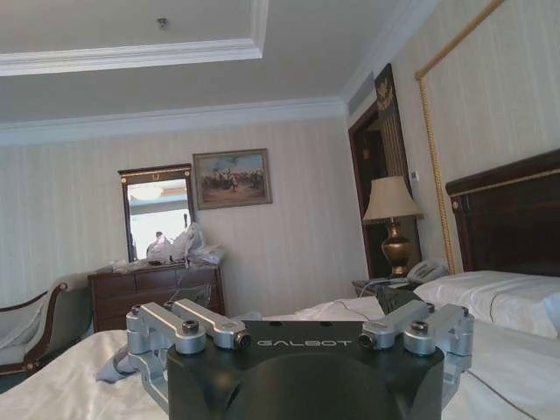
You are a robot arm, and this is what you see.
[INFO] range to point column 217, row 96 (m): 3.52
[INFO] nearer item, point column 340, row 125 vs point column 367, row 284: point column 367, row 284
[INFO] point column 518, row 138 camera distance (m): 1.59
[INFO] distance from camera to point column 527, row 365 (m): 0.65
